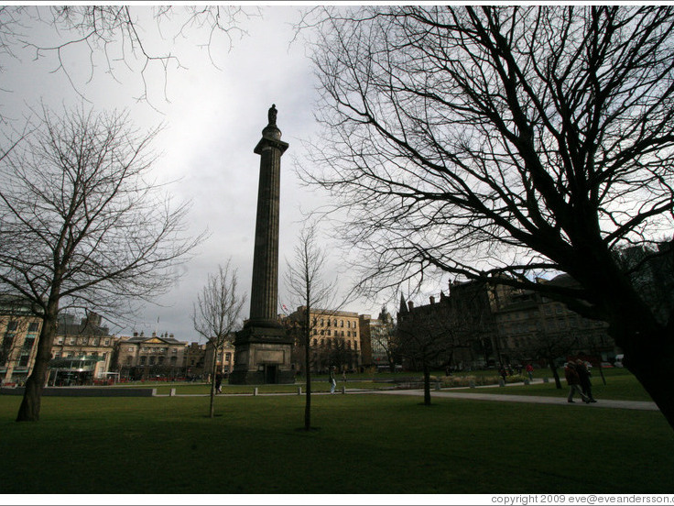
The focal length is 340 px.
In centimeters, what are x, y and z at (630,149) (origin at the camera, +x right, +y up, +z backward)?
(403, 142, -484)

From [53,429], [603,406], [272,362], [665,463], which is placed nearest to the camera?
[665,463]

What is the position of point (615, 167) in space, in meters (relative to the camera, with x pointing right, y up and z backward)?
(3.89, 1.19, -4.90)

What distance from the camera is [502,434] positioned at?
8288 mm

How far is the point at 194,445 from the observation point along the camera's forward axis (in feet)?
23.0

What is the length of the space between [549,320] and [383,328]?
102ft

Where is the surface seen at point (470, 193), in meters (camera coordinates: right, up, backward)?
(2.19, 0.97, -5.71)

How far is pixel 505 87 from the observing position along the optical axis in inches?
219

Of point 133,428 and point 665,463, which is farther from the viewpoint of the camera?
point 133,428

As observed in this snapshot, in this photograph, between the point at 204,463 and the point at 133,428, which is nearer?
the point at 204,463

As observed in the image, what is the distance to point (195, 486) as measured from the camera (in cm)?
460

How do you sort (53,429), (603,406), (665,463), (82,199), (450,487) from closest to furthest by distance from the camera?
(450,487), (665,463), (53,429), (82,199), (603,406)

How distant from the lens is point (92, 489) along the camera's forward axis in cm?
440

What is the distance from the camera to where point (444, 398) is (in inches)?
717

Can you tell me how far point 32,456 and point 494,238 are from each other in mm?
9146

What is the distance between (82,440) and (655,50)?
12.7 metres

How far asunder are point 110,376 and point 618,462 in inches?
3036

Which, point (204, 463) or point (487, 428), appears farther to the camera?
point (487, 428)

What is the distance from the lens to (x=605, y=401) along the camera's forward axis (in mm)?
14457

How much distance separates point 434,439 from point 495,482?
9.94ft

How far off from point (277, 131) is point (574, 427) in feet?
133

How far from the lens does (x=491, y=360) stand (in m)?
70.7

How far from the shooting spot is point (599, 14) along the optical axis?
483 centimetres
